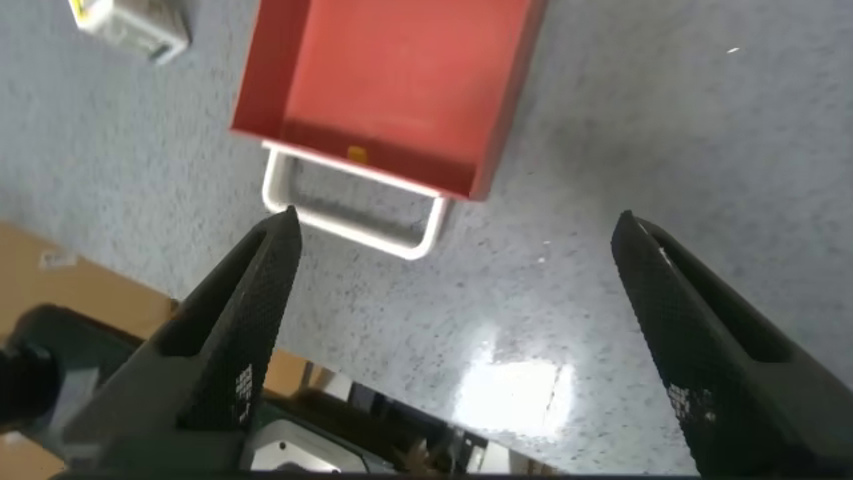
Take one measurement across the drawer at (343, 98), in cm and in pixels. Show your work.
Physical span ≈ 20.3 cm
Opposite edges: (244, 74), (505, 137)
Span in the image = √((505 − 244)² + (137 − 74)²) = 268 px
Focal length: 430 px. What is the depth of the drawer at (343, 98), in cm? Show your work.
Distance = focal length × physical span / span in the image = 430 × 20.3 / 268 = 32.6 cm
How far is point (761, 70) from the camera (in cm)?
28.1
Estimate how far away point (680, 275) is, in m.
0.096
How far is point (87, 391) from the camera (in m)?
0.476
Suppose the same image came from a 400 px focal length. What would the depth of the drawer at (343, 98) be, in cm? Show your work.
Distance = focal length × physical span / span in the image = 400 × 20.3 / 268 = 30.3 cm
